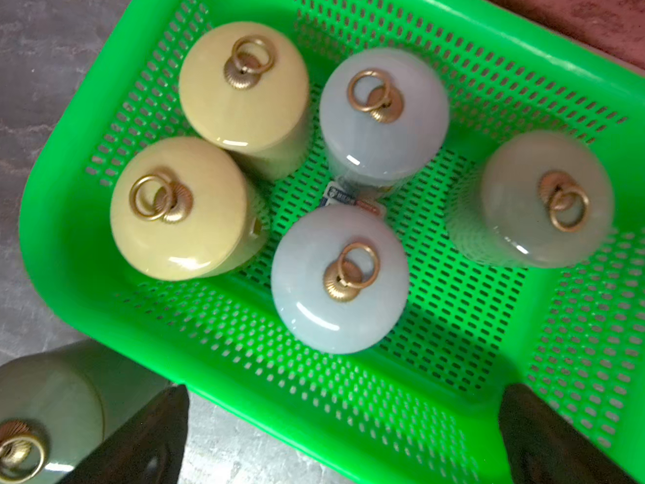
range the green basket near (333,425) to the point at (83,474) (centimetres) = 13.5
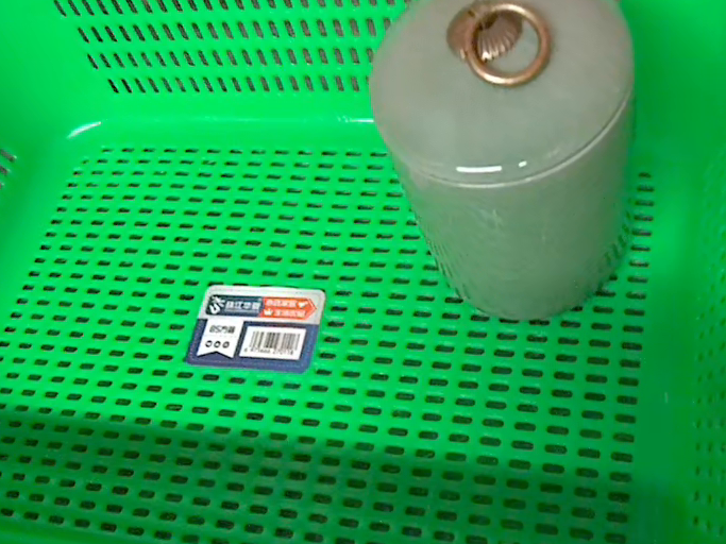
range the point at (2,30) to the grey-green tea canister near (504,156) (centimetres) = 25.9
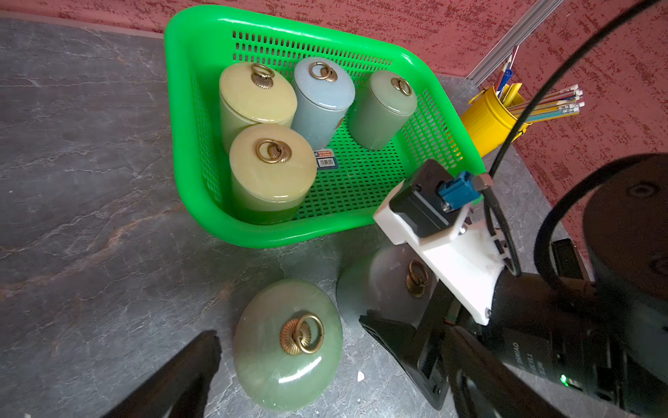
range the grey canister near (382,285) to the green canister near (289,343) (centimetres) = 9.3
